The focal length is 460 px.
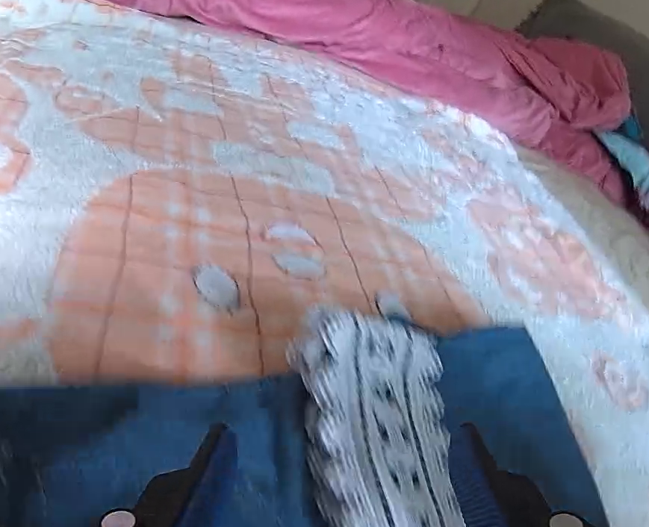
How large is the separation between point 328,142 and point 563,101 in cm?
89.3

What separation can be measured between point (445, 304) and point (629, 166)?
1.06 m

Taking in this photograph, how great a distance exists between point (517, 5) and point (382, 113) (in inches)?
99.38

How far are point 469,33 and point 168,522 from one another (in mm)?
1169

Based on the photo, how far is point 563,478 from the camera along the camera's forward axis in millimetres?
204

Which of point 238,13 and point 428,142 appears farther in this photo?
point 238,13

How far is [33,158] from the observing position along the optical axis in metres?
0.25

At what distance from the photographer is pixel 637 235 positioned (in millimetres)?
876

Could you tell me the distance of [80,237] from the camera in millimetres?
225

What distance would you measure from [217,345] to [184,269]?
53 millimetres

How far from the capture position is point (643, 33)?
1.58 metres

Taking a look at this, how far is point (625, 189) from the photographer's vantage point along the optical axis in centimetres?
104.5

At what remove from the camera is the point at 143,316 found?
20.5 cm

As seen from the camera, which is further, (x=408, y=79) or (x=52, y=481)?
(x=408, y=79)

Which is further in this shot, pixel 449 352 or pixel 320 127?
pixel 320 127

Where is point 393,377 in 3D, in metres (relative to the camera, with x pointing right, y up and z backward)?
(0.030, -0.049, -0.195)

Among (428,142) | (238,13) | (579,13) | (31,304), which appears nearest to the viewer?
(31,304)

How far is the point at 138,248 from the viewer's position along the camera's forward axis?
0.24 metres

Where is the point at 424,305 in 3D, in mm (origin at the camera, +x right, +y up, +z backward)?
(69, -28, -310)

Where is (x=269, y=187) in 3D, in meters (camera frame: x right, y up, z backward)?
(-0.040, 0.057, -0.338)

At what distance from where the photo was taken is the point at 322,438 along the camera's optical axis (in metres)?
0.17

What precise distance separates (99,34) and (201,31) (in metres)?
0.18

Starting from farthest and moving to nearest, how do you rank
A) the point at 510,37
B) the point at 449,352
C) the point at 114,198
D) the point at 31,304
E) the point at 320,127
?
the point at 510,37
the point at 320,127
the point at 114,198
the point at 449,352
the point at 31,304
